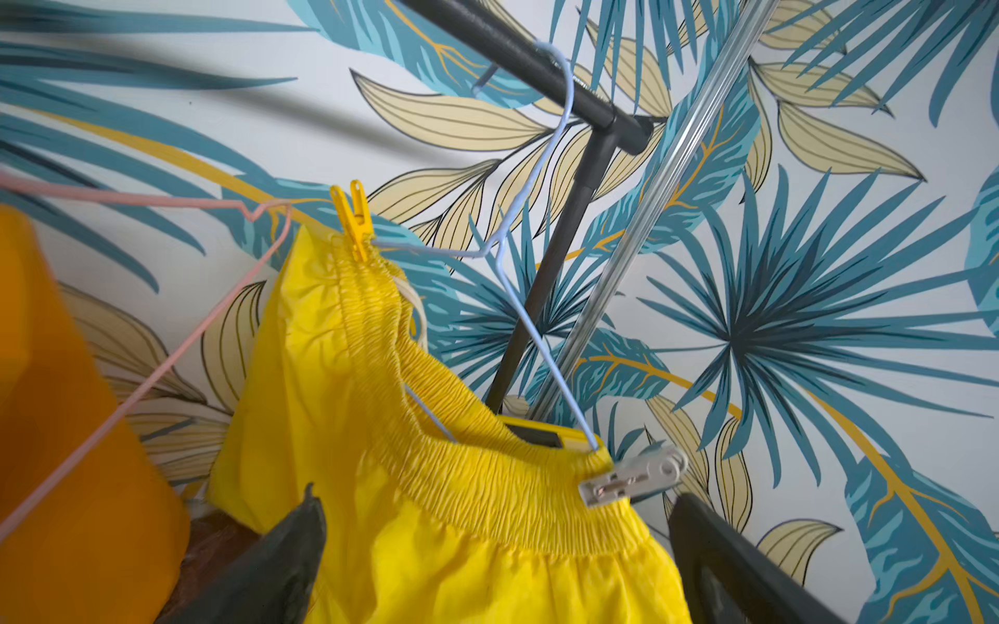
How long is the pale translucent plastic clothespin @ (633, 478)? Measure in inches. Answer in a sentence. The true length of the pale translucent plastic clothespin @ (633, 478), not its pixel size, is 2.3 inches.
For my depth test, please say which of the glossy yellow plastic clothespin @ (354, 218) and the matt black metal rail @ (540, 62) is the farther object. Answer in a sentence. When the glossy yellow plastic clothespin @ (354, 218) and the matt black metal rail @ (540, 62) are compared by camera distance, the farther is the glossy yellow plastic clothespin.
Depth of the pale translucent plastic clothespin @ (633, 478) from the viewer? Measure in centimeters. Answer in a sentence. The distance between the lens and the pale translucent plastic clothespin @ (633, 478) is 17.7 centimeters.
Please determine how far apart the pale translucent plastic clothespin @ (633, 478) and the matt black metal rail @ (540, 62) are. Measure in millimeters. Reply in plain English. Straight-line distance, the pale translucent plastic clothespin @ (633, 478) to the matt black metal rail @ (540, 62): 195 millimeters.
